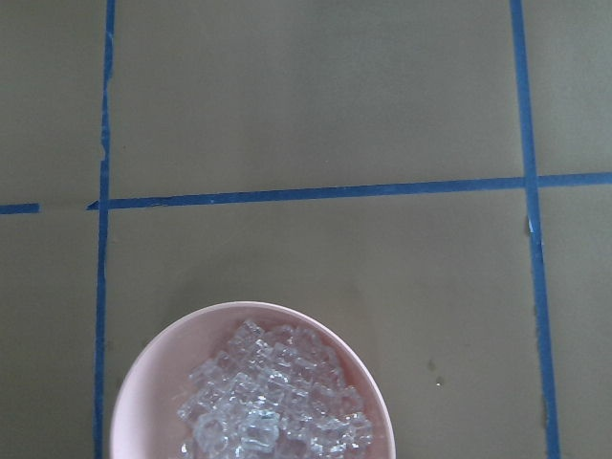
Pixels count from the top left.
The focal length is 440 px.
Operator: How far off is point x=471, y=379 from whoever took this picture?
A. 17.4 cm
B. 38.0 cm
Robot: B.
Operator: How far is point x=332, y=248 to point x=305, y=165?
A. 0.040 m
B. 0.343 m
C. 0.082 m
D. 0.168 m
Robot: C.
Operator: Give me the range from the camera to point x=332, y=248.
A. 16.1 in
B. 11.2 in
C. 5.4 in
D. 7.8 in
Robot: A.
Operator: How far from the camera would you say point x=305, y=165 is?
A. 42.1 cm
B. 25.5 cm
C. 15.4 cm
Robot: A.
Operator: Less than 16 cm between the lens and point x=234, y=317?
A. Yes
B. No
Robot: B.
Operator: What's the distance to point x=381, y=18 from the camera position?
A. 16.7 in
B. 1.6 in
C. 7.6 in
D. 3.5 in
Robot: A.
